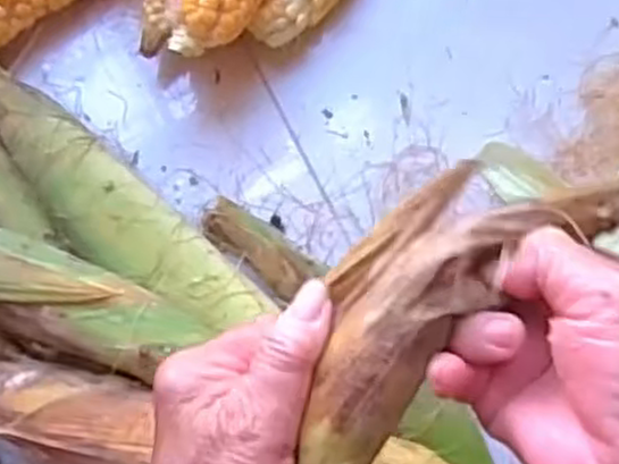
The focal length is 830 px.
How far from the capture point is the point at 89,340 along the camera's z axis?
40.0cm

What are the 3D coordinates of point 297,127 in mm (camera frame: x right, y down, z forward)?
(-7, -64, 498)

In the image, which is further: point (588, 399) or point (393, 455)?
point (393, 455)

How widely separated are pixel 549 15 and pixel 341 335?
0.309 metres

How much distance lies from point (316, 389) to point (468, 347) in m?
0.057

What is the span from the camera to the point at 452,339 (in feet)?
0.962

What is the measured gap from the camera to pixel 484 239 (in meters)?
0.283

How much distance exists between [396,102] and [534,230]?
229 millimetres

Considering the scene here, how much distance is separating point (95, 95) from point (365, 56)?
0.544ft

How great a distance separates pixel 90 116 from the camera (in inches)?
19.48

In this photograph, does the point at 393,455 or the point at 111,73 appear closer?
the point at 393,455

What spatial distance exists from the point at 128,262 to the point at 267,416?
168 millimetres

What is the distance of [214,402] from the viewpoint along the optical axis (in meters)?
0.295

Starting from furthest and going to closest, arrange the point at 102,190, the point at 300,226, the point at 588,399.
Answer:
the point at 300,226
the point at 102,190
the point at 588,399

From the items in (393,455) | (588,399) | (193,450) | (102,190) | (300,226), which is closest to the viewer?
(588,399)

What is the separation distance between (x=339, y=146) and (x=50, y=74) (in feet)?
0.590

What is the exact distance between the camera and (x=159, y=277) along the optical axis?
42.6cm

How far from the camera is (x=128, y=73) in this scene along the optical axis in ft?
1.654

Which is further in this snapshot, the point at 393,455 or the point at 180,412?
the point at 393,455

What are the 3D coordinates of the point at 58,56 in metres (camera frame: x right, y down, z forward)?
(-0.152, -0.107, 0.499)

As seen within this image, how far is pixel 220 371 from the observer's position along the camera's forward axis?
0.306 metres

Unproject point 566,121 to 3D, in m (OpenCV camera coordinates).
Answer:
(0.157, -0.067, 0.497)

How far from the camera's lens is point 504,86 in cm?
50.2
